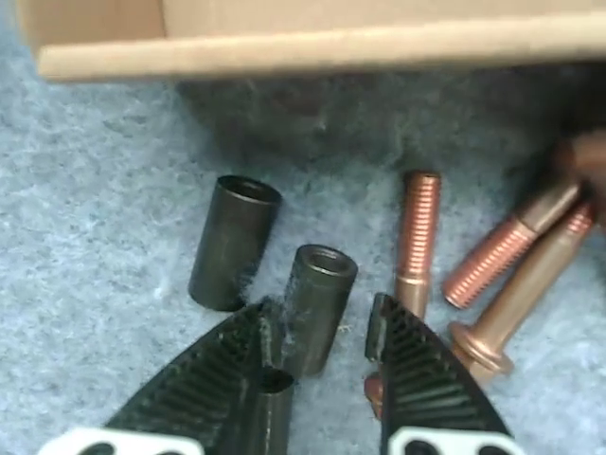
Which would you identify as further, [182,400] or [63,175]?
[63,175]

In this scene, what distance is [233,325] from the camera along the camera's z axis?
0.357 ft

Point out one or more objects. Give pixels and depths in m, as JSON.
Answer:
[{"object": "cardboard box wall", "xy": [312, 48], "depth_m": 0.060}, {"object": "black sleeve", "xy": [319, 301], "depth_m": 0.109}]

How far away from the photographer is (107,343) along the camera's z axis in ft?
0.464

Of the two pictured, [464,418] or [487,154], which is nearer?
[464,418]

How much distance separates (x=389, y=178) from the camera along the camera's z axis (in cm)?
11.8

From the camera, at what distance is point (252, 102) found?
4.52 inches

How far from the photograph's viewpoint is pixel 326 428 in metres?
0.146

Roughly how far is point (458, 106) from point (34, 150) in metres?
0.119

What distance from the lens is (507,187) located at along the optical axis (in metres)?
0.116

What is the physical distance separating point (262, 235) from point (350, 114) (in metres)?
0.040

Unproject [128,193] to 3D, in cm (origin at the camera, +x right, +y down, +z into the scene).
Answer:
(-5.4, -1.0, 12.5)

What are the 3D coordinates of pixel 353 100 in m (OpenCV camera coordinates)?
(0.010, -0.033, 0.112)

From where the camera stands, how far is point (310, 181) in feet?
0.393

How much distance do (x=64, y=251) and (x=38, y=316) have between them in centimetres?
2.6

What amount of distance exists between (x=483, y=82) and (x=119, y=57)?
3.36 inches

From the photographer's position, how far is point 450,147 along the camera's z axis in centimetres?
11.4

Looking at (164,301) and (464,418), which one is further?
(164,301)
